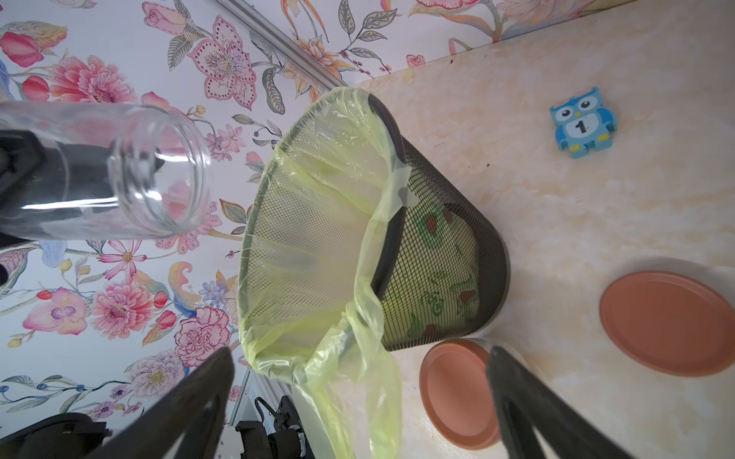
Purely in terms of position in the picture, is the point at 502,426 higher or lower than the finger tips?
lower
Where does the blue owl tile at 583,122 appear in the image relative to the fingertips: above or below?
above
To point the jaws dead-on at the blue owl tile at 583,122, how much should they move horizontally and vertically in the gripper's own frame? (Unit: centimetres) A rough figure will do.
right 26 / up 5
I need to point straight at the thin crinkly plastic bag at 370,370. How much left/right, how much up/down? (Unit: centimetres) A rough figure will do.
right 0 / down 4
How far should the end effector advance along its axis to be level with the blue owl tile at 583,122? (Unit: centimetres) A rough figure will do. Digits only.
26
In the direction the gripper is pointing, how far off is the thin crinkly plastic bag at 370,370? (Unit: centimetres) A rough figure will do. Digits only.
2
